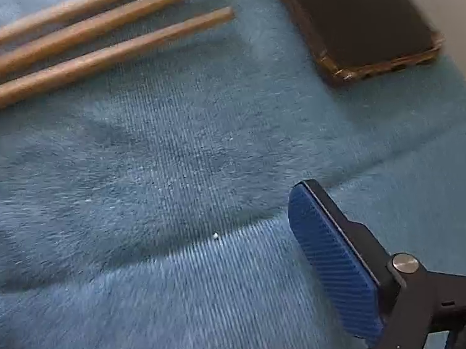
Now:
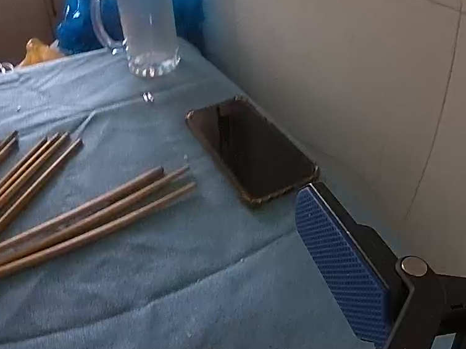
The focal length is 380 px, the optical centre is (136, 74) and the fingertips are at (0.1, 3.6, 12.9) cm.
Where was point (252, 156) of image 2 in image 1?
out of view
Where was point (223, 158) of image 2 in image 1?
out of view
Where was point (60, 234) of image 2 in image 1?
out of view
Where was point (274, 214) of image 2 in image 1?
[372, 110]
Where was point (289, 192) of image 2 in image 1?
[400, 71]
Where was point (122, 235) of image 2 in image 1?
[76, 95]
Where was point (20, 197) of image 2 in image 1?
out of view
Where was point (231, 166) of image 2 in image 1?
out of view
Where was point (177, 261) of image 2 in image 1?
[177, 181]
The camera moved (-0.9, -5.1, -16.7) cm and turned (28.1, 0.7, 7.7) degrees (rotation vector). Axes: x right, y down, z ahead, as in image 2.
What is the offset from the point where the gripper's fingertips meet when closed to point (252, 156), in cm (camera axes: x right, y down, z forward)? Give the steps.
In image 1: out of view, so can't triangulate
Depth by eye ≈ 35.8 cm
Right of the camera ≈ 11.5 cm
Down from the camera ≈ 8.2 cm
Offset = (right, down, depth) − fingertips = (11.5, 8.2, 35.8) − (0.1, 3.6, 12.9) = (11.4, 4.6, 22.9) cm
Would closing now pinch that exact spot? no
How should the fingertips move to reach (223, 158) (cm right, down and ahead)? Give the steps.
In image 1: out of view, so can't triangulate
Depth by eye ≈ 36.4 cm
Right of the camera ≈ 8.6 cm
Down from the camera ≈ 8.4 cm
Offset = (right, down, depth) − fingertips = (8.6, 8.4, 36.4) − (0.1, 3.6, 12.9) = (8.5, 4.8, 23.5) cm
Would closing now pinch that exact spot? no
